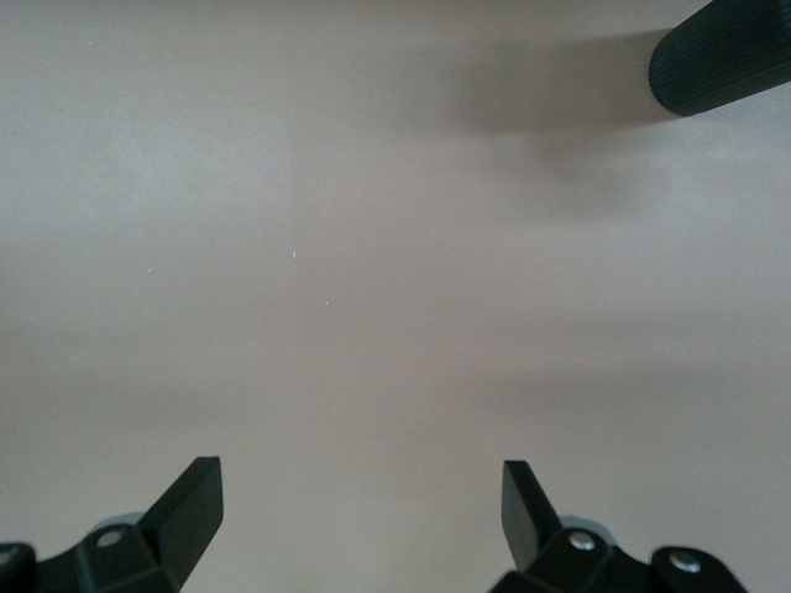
The dark ribbed cylinder on the left side of the tool? Return a boolean. False
What's the approach distance from the fingertips to the dark ribbed cylinder? A rough figure will do. 245 millimetres
How should the TCP move vertically in its camera image, up or down, to point straight at the dark ribbed cylinder? Up
